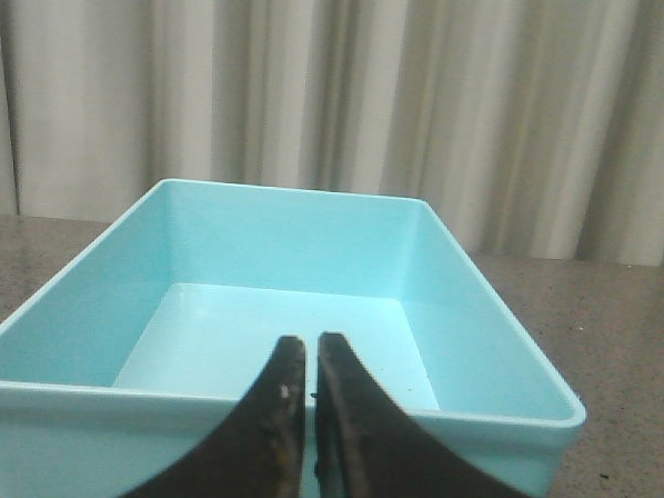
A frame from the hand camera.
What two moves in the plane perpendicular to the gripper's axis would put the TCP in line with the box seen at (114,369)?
5.0 inches left / 5.4 inches down
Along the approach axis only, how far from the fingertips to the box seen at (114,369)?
About 8.8 inches
